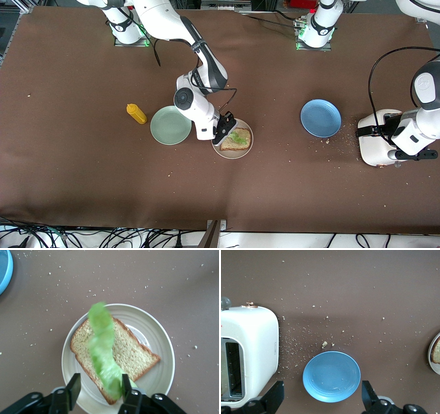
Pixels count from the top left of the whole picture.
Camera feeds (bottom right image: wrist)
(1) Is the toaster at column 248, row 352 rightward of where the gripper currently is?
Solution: nope
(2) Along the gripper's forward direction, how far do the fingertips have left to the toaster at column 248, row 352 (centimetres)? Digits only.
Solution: 10.5
